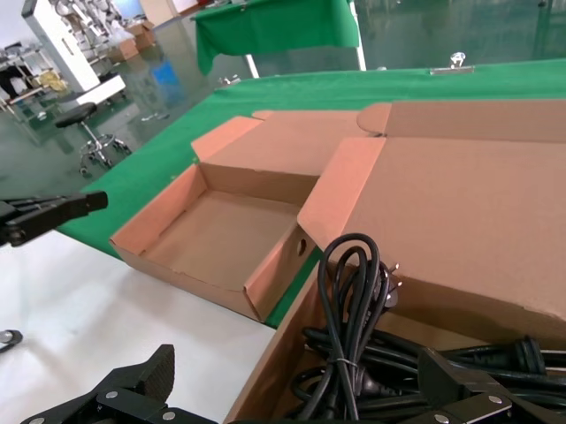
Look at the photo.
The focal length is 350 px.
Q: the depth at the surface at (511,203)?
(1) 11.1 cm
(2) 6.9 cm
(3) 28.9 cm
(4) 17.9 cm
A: 3
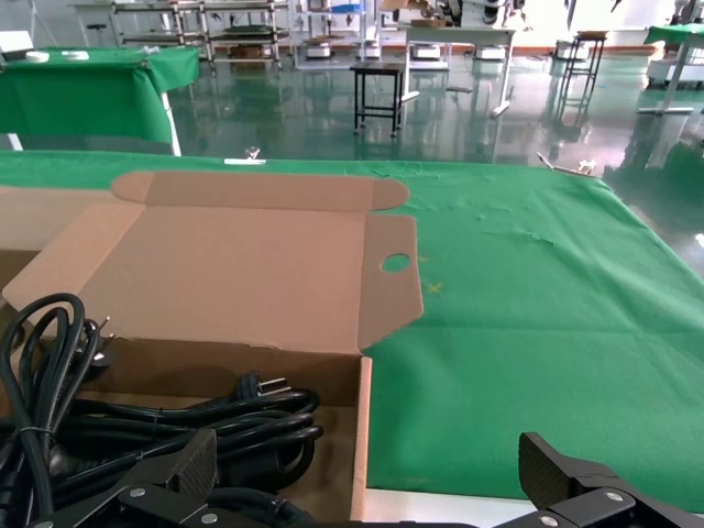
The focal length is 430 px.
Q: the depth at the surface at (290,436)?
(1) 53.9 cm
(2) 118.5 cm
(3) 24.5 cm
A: 3
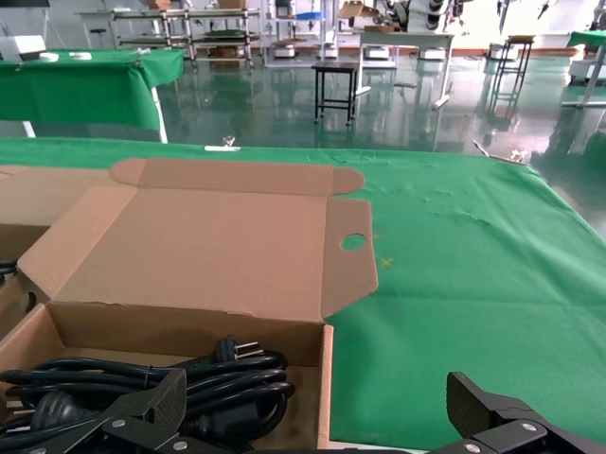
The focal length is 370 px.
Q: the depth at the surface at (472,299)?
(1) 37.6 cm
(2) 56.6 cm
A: 1
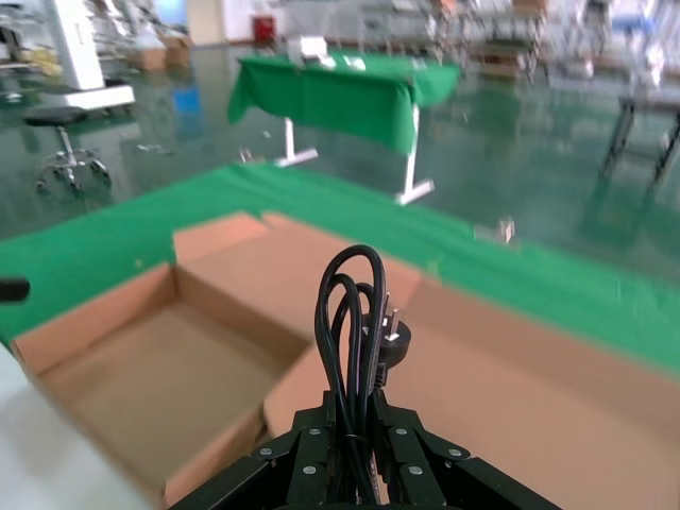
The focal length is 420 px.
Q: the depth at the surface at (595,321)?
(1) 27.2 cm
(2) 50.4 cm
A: 2
